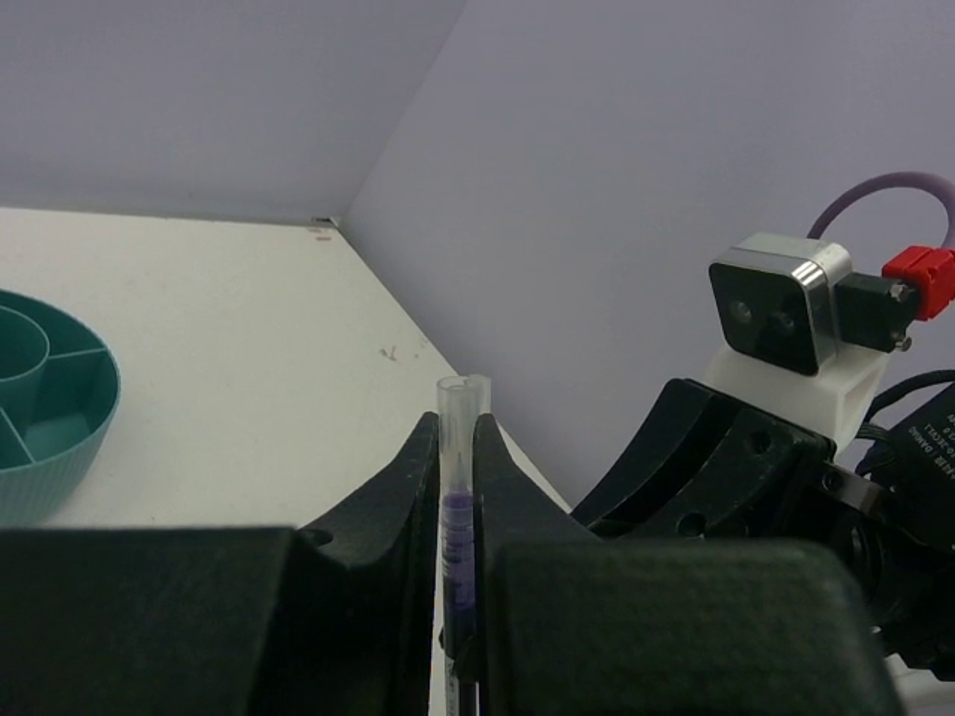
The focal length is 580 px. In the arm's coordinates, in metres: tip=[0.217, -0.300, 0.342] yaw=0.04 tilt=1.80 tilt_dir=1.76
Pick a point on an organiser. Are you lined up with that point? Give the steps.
Organiser: at (81, 402)
Spot straight below the gripper: (454, 458)
Error right in the picture ≈ -0.151 m
Error up in the picture ≈ 0.222 m
Picture right, in the arm's axes = (cos(yaw), sin(yaw)) = (cos(0.04), sin(0.04)) = (0.999, 0.040)
Picture up, in the arm's axes = (-sin(yaw), cos(yaw)) = (-0.040, 0.999)
Move = error right * picture right + error up * picture up = -0.151 * (0.999, 0.040) + 0.222 * (-0.040, 0.999) = (-0.160, 0.216) m
New position = tip + move = (0.217, -0.300) + (-0.160, 0.216) = (0.057, -0.084) m
Distance to move = sqrt((-0.160)^2 + 0.216^2) = 0.269 m
Lined up (within 0.02 m)? 0.269 >= 0.02, so no
